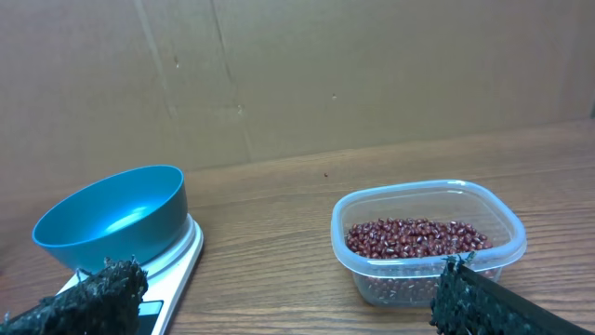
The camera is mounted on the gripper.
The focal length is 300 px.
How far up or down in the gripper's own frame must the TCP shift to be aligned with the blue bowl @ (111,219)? For the arm to point straight at the blue bowl @ (111,219), its up/down shift in the gripper's own frame is 16.8 cm down.
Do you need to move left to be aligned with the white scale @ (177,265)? Yes
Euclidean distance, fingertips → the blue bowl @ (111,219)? That's about 41.2 cm.
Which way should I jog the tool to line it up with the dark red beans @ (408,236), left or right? Confirmed: right.
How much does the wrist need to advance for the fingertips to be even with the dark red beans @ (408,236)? 17.3 cm.
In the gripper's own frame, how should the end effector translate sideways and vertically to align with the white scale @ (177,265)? Aligning the claw with the white scale @ (177,265) in the gripper's frame takes 14.0 cm to the left and 18.2 cm down.
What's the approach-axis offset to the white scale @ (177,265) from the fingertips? Something like 20.1 cm.
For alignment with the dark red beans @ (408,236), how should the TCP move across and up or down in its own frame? Move the gripper 11.2 cm to the right and 11.7 cm down.
